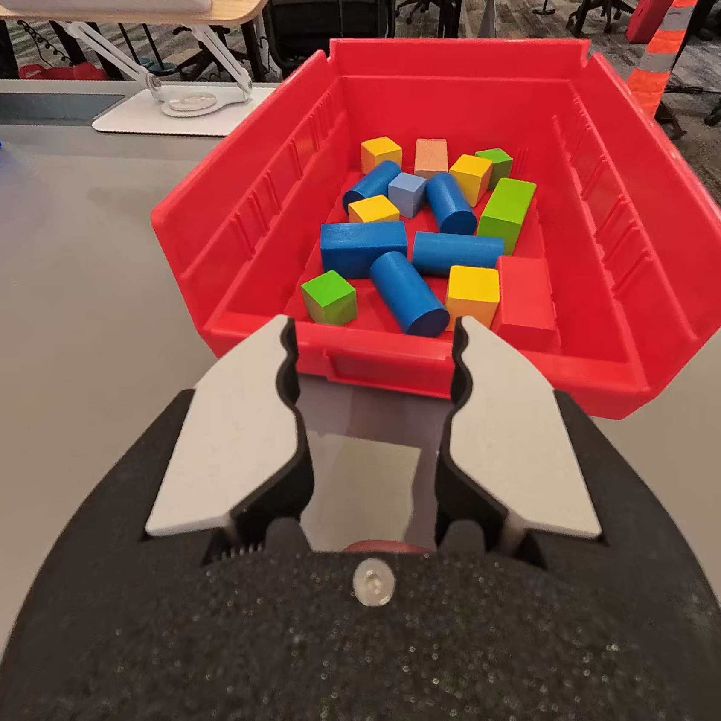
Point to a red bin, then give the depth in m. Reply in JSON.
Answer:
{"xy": [252, 218], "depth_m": 0.198}

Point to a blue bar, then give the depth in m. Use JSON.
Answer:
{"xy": [361, 245], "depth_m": 0.232}

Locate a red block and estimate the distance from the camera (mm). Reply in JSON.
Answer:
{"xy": [525, 298], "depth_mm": 195}

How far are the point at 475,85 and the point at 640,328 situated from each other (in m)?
0.270

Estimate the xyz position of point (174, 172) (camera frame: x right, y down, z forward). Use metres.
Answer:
(-0.201, -0.206, 0.376)

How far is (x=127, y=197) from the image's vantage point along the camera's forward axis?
13.76 inches

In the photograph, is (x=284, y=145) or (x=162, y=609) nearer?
(x=162, y=609)

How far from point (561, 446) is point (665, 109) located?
9.933 feet

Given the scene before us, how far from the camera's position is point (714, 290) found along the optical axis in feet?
0.366

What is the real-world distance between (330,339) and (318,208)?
0.556ft

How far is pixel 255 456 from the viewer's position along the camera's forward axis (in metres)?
0.074

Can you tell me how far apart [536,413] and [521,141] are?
0.336 metres

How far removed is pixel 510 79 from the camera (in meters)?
0.277

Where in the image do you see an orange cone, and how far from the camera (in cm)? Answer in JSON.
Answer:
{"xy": [664, 36], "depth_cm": 112.8}

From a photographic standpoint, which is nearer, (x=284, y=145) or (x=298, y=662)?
(x=298, y=662)

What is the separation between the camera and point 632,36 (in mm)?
2743

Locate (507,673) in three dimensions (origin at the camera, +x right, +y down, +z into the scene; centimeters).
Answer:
(1.8, 3.7, 4.2)

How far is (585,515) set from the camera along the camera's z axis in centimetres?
6.1

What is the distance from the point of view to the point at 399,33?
319.8cm

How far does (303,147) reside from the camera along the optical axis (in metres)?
0.247
